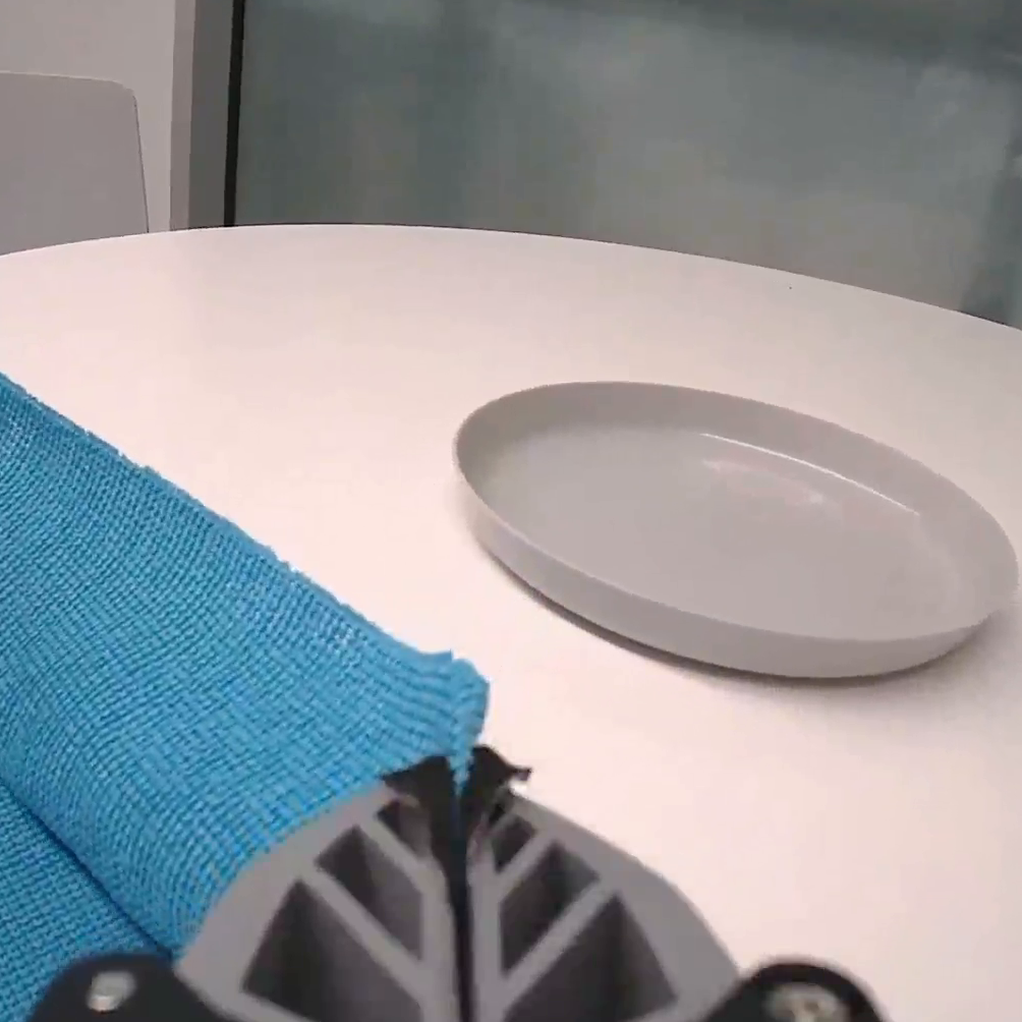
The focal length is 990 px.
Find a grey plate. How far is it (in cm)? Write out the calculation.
Pixel: (742, 533)
Endpoints: (456, 458), (1003, 604)
Span in pixels = √((1003 − 456)² + (604 − 458)²) = 566 px
Physical span ≈ 17.6 cm
Depth = focal length × physical span / span in pixels = 990 × 17.6 / 566 = 30.8 cm
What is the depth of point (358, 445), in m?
0.369
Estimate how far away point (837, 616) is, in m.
0.292
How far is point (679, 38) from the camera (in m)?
0.910
